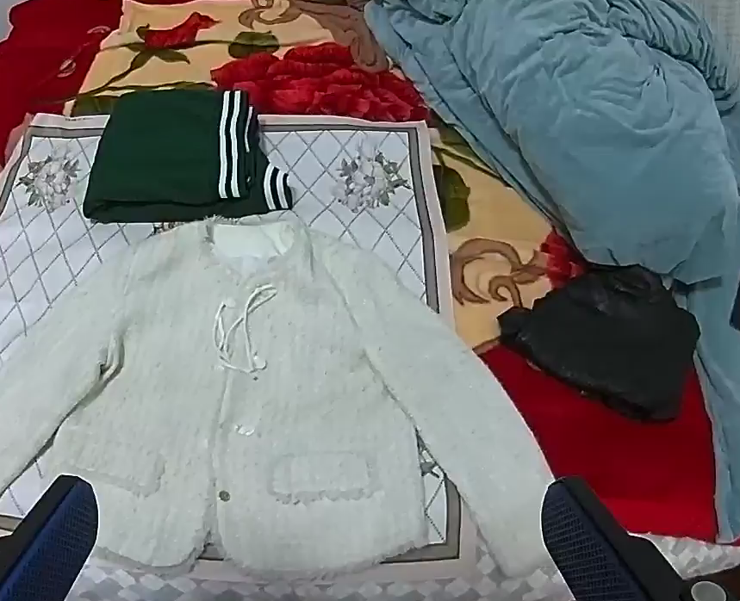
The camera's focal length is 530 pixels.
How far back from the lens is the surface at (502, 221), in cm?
The depth is 93.3 cm.
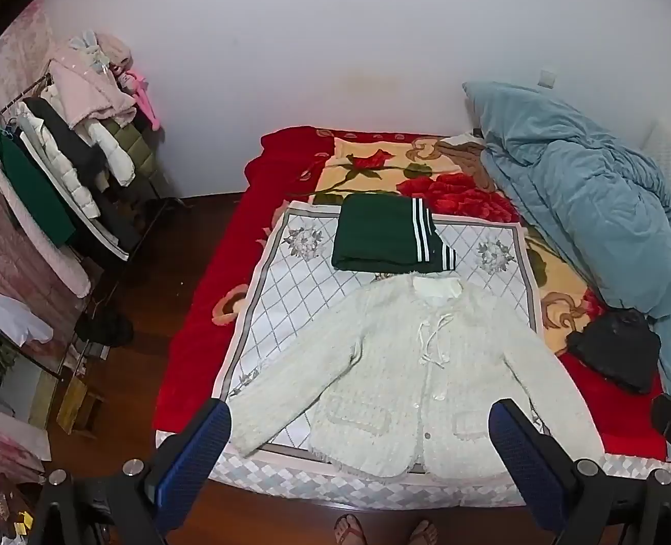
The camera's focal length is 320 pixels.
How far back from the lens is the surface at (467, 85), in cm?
The depth is 102.9 cm.
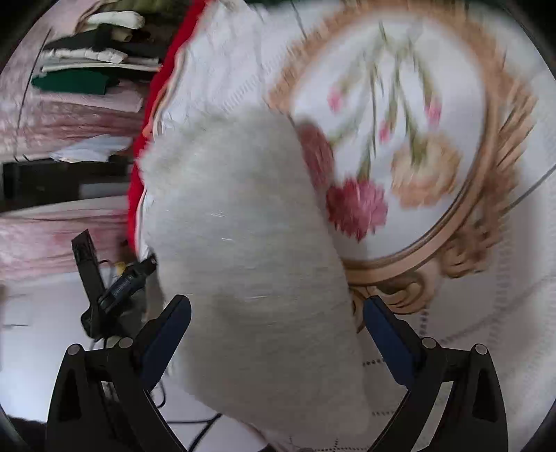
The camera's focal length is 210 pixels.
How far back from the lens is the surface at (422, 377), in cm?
The depth is 4.5 cm.
